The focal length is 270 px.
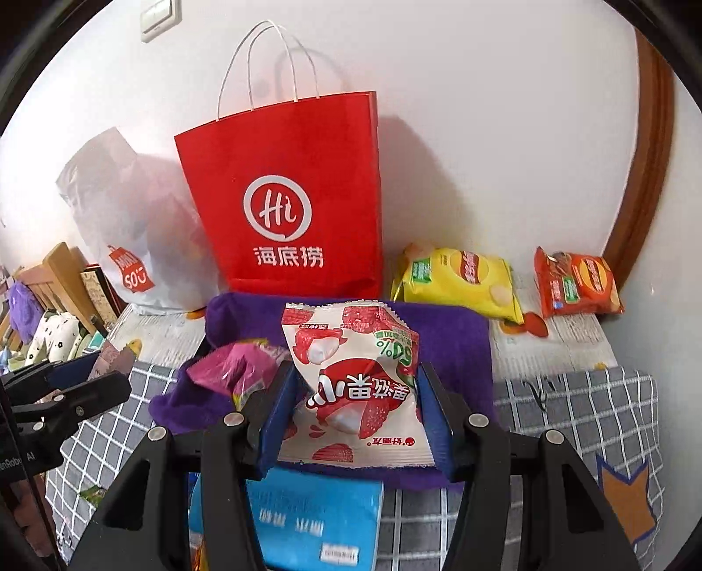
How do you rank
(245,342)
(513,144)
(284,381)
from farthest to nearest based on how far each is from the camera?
(513,144)
(245,342)
(284,381)

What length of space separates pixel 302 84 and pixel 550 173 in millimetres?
380

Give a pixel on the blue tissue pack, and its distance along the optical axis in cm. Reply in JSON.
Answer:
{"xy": [316, 523], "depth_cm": 14.1}

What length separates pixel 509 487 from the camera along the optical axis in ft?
0.15

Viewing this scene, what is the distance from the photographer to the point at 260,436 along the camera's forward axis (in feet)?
0.23

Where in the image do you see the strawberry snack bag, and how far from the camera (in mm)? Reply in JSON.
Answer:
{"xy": [351, 387], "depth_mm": 96}

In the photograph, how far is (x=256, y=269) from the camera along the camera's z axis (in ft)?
1.14

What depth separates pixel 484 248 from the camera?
0.41 meters

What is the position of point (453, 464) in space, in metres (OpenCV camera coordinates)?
(0.027, 0.047, 0.063)

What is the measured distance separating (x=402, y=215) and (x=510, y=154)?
0.632 ft

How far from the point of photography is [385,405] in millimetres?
97

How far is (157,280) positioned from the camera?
31.9 centimetres

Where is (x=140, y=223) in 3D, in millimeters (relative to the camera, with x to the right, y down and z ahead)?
(-283, -99, 262)

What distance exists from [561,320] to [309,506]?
414mm

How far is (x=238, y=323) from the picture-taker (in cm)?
34.9

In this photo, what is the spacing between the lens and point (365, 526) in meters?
0.14

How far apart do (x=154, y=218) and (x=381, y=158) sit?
0.32 metres

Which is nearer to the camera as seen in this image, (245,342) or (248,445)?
(248,445)

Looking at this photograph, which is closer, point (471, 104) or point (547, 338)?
point (471, 104)
